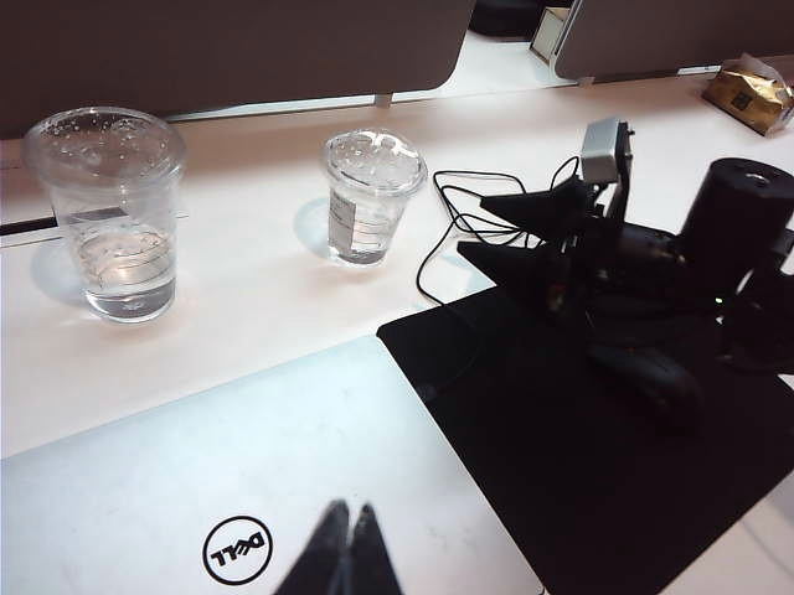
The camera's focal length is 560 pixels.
gripper advance to level with the cup at x=108, y=164 - 0.289 m
the cup at x=108, y=164 lateral offset from jaws - left by 0.183 m
